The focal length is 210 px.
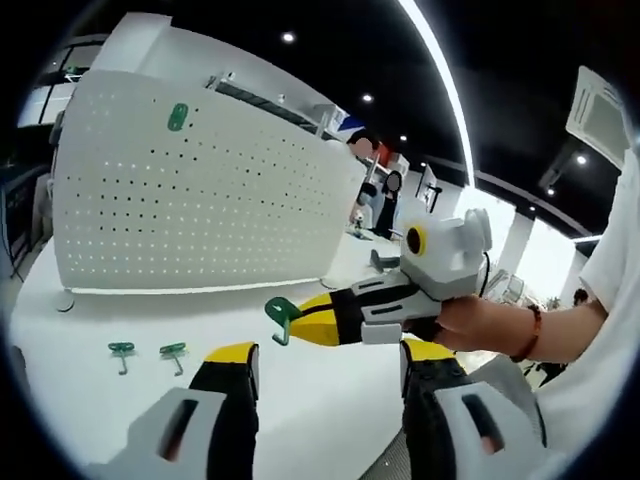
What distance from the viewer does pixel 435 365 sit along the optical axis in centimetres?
7.3

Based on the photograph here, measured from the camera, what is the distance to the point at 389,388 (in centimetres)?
30.0

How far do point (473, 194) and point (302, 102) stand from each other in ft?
16.21

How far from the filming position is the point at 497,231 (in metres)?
4.22

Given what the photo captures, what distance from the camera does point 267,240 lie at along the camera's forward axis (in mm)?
451

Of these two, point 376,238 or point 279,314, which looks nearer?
point 279,314

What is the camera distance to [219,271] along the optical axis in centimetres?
39.3

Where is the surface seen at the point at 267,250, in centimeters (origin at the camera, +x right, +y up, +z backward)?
(-12.9, -1.1, -46.3)

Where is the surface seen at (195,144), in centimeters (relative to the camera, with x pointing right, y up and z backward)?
(-20.5, 15.9, -26.0)

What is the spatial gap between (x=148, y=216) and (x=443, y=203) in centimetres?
623.3

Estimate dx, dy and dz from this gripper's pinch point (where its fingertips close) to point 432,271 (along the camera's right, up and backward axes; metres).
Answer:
(0.087, 0.030, -0.027)

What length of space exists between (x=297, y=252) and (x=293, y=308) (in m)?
0.37

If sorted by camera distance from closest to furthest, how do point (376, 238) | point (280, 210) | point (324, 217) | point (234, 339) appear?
point (234, 339) → point (280, 210) → point (324, 217) → point (376, 238)

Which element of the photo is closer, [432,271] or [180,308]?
[432,271]

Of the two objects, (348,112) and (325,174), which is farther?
(348,112)

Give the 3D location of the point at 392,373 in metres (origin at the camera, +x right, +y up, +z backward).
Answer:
(0.131, -0.249, -0.342)

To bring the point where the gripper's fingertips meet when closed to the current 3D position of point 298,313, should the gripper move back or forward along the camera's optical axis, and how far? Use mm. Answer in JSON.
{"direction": "forward", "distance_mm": 49}

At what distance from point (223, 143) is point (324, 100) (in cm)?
348.6

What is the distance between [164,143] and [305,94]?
3.29 metres

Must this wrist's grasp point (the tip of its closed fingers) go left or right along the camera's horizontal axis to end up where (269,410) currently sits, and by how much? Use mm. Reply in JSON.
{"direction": "left", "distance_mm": 69}

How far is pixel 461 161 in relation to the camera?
4.08m

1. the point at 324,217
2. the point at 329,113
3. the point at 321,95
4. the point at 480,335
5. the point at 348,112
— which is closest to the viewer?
the point at 480,335

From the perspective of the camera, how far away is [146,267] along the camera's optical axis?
0.27m

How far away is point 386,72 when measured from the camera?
7.089 ft

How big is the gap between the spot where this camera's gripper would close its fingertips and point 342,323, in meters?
0.04

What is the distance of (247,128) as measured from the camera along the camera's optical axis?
1.010 feet

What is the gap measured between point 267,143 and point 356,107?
160.20 inches
